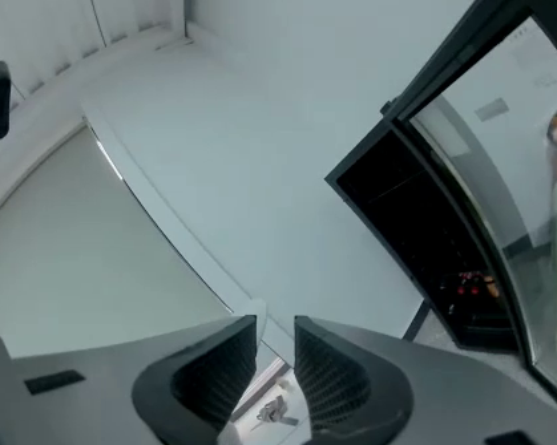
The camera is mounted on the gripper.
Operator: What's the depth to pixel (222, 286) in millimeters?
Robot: 791 mm.
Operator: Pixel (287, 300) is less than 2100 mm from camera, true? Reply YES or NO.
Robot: YES.
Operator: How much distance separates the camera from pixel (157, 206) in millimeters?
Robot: 818 mm.
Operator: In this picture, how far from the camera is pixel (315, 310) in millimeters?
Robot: 844 mm.
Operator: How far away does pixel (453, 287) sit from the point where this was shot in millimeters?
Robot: 662 mm.
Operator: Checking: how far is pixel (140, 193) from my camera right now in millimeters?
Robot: 817 mm.
